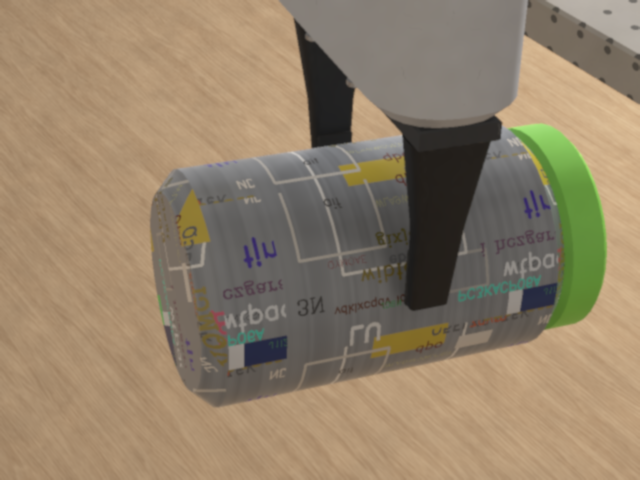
### Distance from camera to the jar at x=334, y=263: does it exceed 0.2 m?
yes

### Find the depth of the point at x=414, y=78. Give it in m. A rough figure will do.
It's about 0.3 m away.

### Which sits closer to the camera, the point at x=215, y=154 or the point at x=468, y=116, in this frame?
The point at x=468, y=116, by the look of it.

### Determine whether the point at x=567, y=135 is located at a distance greater than 4 m from the camera.
no

### Of the two, the point at x=153, y=116 and the point at x=306, y=198, which one is farther back?
The more distant is the point at x=153, y=116.

